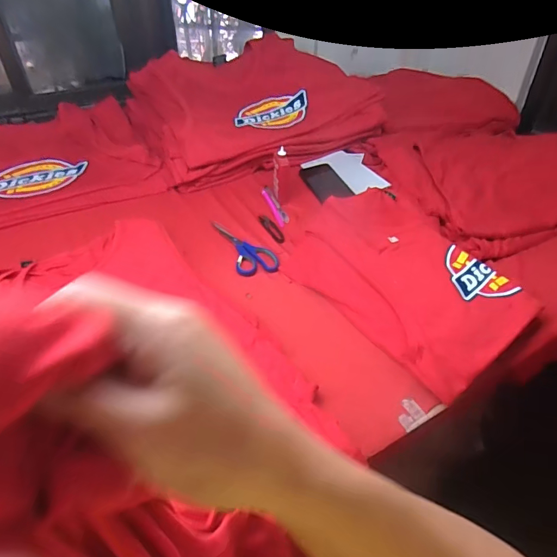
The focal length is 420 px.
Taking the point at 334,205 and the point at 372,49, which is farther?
the point at 372,49

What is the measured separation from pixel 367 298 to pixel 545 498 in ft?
2.006

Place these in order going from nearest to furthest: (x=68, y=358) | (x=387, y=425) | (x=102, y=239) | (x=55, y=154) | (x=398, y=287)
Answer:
(x=68, y=358) < (x=387, y=425) < (x=398, y=287) < (x=102, y=239) < (x=55, y=154)

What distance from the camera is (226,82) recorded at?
106.9 centimetres

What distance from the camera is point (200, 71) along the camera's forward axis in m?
1.056

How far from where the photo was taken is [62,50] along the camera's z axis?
1.452m

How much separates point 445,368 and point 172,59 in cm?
97.4

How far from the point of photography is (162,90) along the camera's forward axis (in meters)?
1.005

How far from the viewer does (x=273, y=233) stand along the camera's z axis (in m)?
0.838

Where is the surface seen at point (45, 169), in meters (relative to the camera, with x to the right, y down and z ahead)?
(-0.538, -0.251, 0.960)

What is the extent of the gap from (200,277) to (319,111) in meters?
0.612

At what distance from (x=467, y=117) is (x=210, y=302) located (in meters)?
0.974

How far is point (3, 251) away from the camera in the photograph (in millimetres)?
738

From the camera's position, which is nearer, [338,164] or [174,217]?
[174,217]

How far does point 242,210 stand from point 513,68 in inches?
37.41

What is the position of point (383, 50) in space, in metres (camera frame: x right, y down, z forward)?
(0.343, -0.744, 1.356)

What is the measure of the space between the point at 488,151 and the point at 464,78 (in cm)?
41.6

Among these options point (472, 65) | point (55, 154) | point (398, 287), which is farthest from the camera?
point (472, 65)

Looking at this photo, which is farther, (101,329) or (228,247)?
(228,247)

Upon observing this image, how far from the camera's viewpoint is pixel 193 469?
0.147 metres

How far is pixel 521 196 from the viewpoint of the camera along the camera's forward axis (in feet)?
3.066

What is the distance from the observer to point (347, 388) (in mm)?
570

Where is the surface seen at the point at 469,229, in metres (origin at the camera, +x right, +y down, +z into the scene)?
(0.376, -0.096, 0.821)
